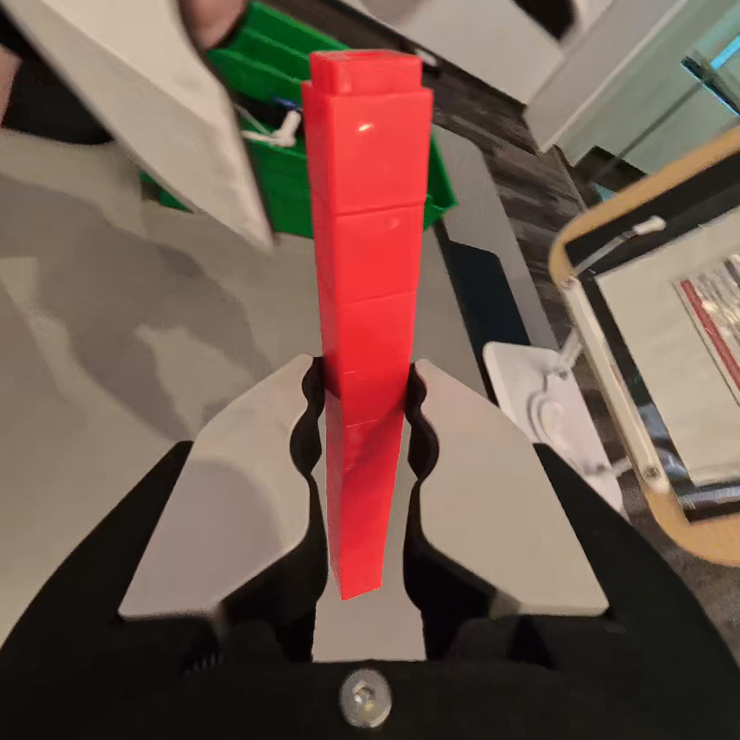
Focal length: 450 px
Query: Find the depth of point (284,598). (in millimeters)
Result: 69 millimeters
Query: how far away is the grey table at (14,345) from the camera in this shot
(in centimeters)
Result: 30.2 centimeters
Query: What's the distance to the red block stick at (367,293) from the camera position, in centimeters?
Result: 10.2 centimeters
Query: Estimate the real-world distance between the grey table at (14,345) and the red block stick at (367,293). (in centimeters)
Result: 31.2 centimeters
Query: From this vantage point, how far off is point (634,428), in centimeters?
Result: 37.1 centimeters
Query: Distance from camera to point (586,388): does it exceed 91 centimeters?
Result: yes
